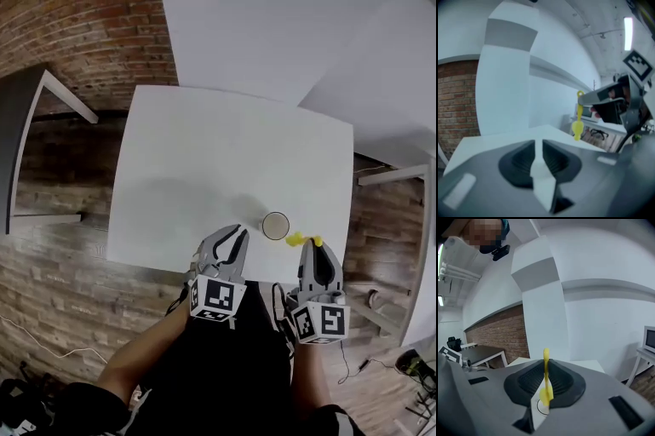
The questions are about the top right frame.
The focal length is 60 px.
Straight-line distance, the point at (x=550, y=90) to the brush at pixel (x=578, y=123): 77.6 cm.
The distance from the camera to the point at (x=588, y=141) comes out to 156.7 cm.
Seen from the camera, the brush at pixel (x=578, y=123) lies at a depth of 16.5 cm.
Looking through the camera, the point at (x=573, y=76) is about 101.0 cm away.
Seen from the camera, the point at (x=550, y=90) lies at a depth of 88.1 cm.
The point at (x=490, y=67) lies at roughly 29.0 cm from the camera.
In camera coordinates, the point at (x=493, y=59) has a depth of 28.9 cm.
